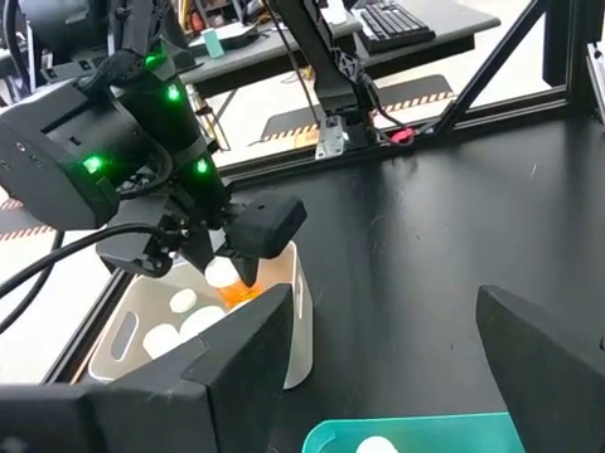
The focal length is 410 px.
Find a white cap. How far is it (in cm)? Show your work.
Pixel: (160, 340)
Edges: (145, 349), (176, 330)
Size in the image = sqrt((176 - 145)**2 + (349 - 330)**2) = 36 px
Real size ~ 3.6 cm
Depth = focal length * real size / size in the image = 410 * 3.6 / 36 = 41.0 cm
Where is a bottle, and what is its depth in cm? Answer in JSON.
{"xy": [236, 293], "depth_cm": 39.6}
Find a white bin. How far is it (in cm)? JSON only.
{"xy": [143, 312], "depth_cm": 44.9}
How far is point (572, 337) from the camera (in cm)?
7.3
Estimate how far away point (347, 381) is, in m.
0.391
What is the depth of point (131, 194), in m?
0.263
